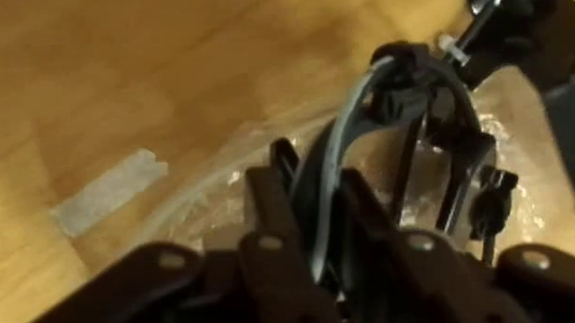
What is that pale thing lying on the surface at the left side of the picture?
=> It looks like a short strip of pale tape with a ragged end.
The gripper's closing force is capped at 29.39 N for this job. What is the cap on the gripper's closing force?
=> The closing force is capped at 29.39 N.
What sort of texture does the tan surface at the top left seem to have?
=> A blurry, wood-like grain
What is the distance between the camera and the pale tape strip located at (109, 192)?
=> 8.8 inches
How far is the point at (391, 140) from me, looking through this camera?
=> 9.3 inches
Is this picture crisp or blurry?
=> The picture is blurry, with soft edges and little fine detail.
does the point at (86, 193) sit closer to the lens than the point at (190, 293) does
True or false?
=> false
